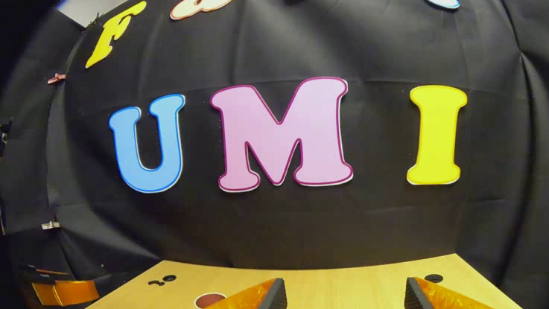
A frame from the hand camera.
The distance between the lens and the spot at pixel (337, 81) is 58.6 cm.
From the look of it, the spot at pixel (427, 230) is 55.8 cm from the camera.
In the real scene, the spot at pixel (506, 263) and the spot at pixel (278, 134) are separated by 87.2 cm, point to point.
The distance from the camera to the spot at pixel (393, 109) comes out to 56.6 cm.
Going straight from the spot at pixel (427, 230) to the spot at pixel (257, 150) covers 55.5 cm.
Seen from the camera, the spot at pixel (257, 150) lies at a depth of 62.3 cm.
